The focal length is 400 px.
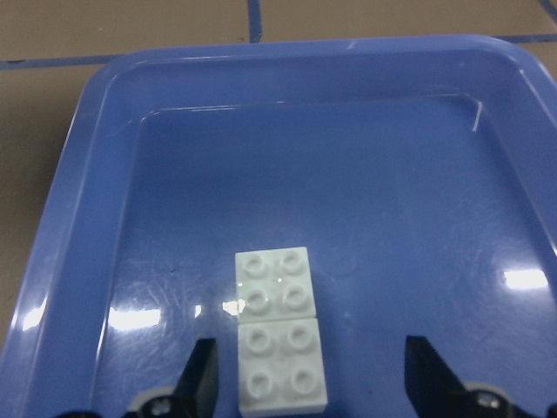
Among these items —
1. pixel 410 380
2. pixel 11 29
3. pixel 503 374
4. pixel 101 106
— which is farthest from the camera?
pixel 11 29

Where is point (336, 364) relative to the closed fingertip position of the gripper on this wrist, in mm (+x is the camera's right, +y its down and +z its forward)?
(12, 8, 12)

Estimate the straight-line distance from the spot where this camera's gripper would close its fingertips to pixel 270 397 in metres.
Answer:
0.022

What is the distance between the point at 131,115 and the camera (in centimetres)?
25.2

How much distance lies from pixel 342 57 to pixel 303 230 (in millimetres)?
112

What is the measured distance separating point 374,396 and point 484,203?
11.9 cm

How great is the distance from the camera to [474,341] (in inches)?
6.94

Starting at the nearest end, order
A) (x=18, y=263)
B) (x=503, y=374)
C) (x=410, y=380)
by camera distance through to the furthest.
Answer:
(x=410, y=380) → (x=503, y=374) → (x=18, y=263)

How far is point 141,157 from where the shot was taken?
0.786ft

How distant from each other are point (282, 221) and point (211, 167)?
5.5 cm

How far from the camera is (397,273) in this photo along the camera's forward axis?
19.5cm

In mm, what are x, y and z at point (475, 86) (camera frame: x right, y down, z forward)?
(124, -78, 257)

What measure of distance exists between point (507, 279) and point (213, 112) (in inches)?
7.51

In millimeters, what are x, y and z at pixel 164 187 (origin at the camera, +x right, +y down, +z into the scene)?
(-65, -12, 226)

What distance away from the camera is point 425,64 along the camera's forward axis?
0.252m

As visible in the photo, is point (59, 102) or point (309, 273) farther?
point (59, 102)

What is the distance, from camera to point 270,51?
0.244 meters

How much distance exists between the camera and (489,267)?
19.6 centimetres

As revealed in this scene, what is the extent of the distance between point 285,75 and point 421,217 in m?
0.119

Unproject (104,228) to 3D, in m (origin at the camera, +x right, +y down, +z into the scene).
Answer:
(-0.089, 0.010, 0.205)

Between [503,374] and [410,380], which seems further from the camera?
[503,374]

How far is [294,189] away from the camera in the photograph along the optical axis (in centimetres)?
22.4

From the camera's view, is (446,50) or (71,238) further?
(446,50)

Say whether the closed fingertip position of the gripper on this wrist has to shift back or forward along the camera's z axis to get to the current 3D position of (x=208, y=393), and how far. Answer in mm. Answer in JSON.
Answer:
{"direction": "back", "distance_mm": 25}

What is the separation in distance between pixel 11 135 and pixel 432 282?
259mm

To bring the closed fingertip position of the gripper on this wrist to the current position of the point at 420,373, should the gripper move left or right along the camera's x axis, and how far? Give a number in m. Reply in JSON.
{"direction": "right", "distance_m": 0.035}

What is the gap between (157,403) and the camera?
0.105m
